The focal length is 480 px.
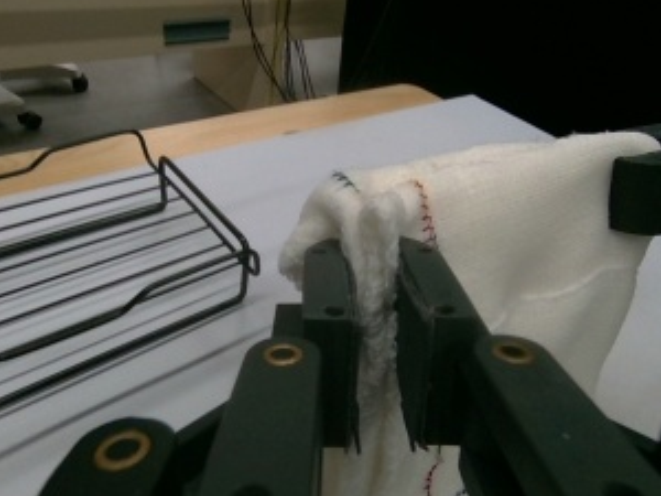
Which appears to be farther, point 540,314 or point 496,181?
point 540,314

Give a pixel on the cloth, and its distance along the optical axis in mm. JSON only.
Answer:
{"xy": [514, 232], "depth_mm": 118}

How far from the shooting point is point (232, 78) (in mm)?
1789

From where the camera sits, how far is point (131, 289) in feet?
0.923

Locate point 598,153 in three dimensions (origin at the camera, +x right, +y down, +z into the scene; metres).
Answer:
(0.070, -0.025, 0.127)

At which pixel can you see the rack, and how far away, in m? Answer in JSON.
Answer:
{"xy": [51, 285], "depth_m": 0.275}

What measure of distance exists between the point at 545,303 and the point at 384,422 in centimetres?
6.9

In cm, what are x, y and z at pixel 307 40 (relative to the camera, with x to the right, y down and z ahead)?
(-8.1, -72.0, 166.1)

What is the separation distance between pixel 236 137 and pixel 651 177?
1.330 ft

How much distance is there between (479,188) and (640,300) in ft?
0.989

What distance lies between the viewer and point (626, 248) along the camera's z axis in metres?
0.142

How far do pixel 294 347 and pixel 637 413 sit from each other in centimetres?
27.0

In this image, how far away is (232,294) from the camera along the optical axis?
290 millimetres

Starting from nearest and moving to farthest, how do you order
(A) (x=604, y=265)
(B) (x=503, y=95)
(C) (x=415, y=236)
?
(C) (x=415, y=236), (A) (x=604, y=265), (B) (x=503, y=95)

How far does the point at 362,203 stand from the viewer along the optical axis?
0.095m

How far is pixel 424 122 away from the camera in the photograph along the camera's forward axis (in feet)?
1.742

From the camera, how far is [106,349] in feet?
0.809

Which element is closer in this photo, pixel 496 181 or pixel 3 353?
pixel 496 181

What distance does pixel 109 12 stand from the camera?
123.2 cm
